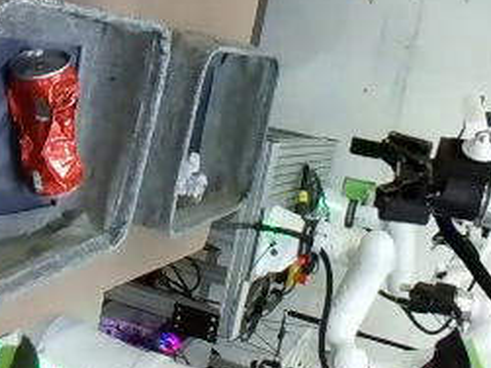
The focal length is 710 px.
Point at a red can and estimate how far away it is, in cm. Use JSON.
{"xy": [44, 87], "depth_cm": 55.0}
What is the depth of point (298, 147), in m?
2.33
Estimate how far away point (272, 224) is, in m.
2.06
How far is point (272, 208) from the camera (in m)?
2.10
